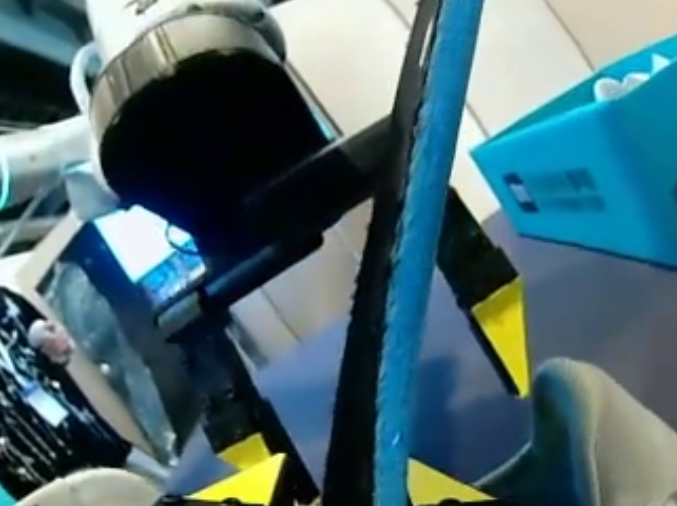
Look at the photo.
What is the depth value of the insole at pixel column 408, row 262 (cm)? approx. 6.3 centimeters
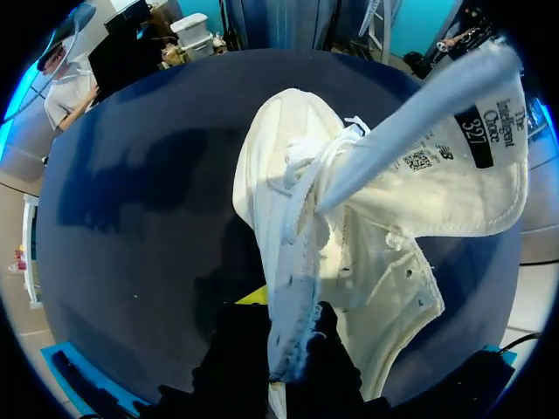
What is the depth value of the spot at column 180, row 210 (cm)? approx. 18.3 centimeters
